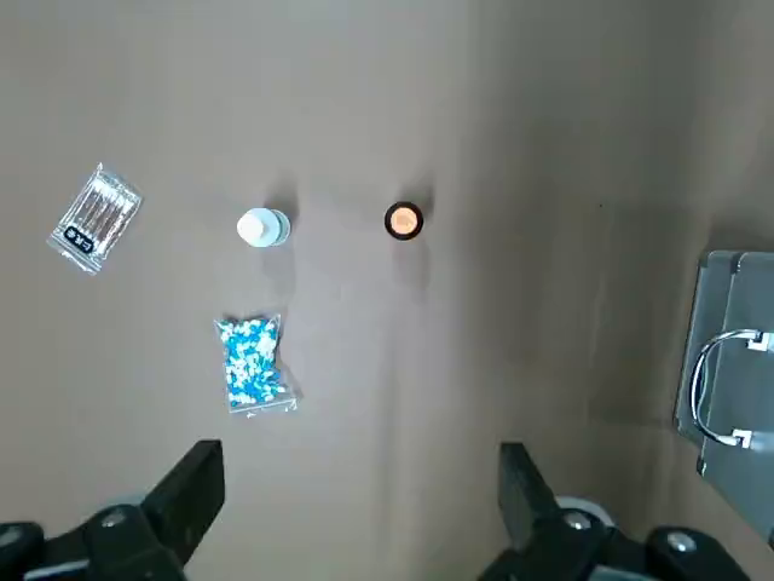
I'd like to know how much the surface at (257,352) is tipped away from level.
10°
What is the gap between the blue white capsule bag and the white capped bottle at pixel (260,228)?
4 in
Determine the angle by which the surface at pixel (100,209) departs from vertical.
90°
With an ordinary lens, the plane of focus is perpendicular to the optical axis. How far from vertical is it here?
82°
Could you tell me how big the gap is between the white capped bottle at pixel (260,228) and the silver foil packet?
7 in
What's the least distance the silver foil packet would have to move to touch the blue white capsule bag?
7 in
